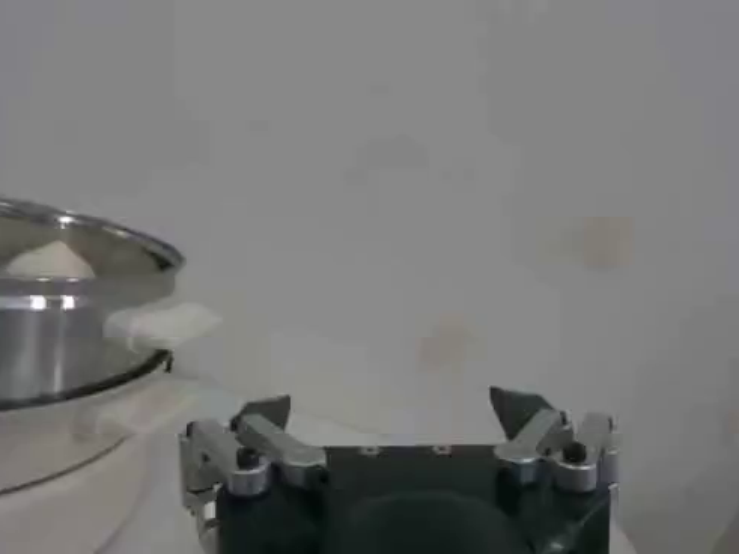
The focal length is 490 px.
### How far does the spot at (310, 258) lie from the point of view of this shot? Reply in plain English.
Relative to the camera, the spot at (310, 258) sits at a depth of 680 millimeters.

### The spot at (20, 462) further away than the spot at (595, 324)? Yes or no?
No

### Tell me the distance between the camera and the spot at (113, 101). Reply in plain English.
The range from the camera to the spot at (113, 101) is 683 millimeters.

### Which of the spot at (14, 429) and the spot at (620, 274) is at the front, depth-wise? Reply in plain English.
Measured from the camera, the closer of the spot at (14, 429) and the spot at (620, 274) is the spot at (14, 429).

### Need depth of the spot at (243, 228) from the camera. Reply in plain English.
The spot at (243, 228) appears at a camera distance of 687 millimeters.

